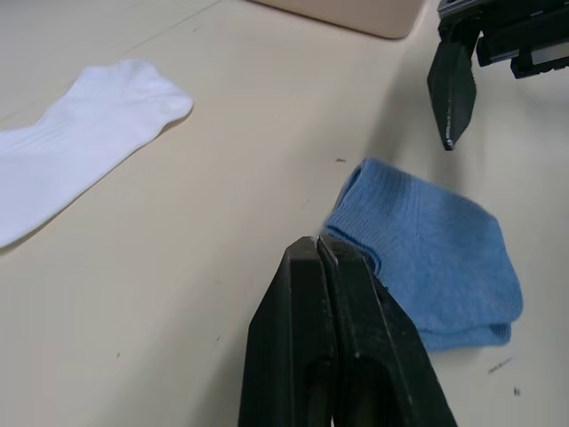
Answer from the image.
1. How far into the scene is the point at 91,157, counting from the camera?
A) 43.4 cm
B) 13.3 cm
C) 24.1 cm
C) 24.1 cm
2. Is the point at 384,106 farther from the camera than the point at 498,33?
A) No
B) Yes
B) Yes
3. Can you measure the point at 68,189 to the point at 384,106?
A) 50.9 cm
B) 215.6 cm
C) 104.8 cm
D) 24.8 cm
D) 24.8 cm
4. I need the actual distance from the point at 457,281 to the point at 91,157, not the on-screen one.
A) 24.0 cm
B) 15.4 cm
A) 24.0 cm
